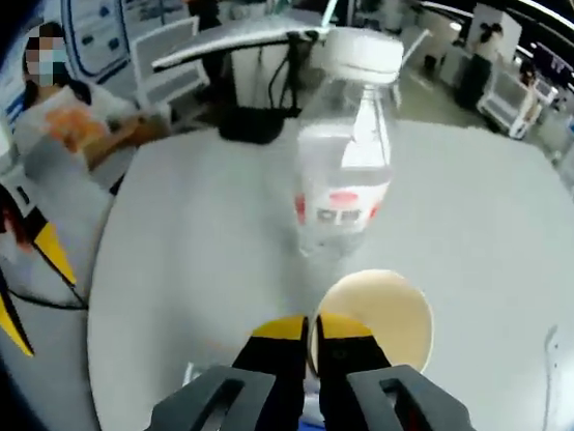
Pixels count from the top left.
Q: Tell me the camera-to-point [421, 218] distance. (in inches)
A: 8.4 inches.
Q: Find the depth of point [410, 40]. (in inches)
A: 29.5 inches.
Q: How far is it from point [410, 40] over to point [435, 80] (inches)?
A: 109.6 inches.
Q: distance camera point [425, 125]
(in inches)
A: 12.9 inches.
